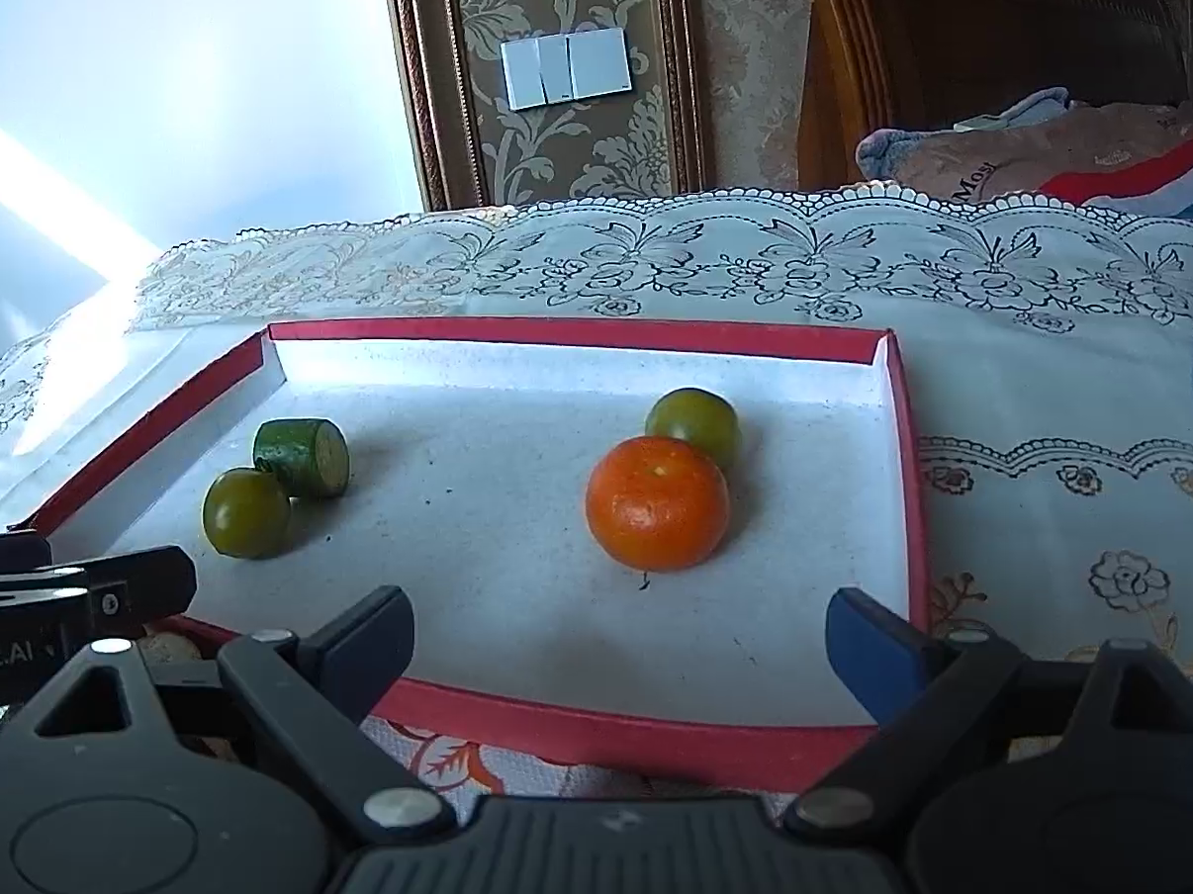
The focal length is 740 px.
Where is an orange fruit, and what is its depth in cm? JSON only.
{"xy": [654, 497], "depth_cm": 21.3}
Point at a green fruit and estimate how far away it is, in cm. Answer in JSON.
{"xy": [698, 417], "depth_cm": 24.9}
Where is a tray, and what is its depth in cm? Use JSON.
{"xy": [479, 426], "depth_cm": 31.4}
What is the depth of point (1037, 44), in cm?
123.6
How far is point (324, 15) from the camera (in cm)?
72.8
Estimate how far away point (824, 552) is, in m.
0.23
